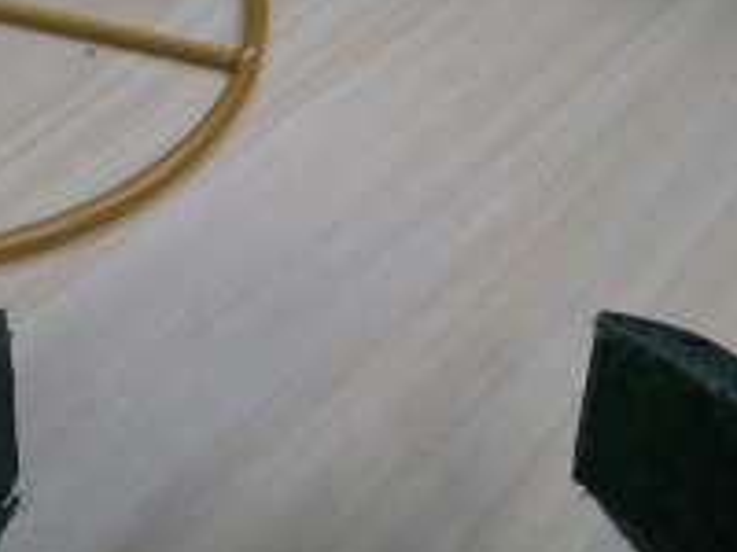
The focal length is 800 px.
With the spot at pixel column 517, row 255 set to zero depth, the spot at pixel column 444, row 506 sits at -3.3 cm.
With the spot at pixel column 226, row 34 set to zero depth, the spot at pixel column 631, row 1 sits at 3.4 cm.
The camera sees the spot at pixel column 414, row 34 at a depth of 20.3 cm.
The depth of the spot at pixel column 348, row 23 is 20.1 cm.
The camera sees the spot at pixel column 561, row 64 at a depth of 20.7 cm.
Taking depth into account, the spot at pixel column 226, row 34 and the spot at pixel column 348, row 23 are 3.1 cm apart.
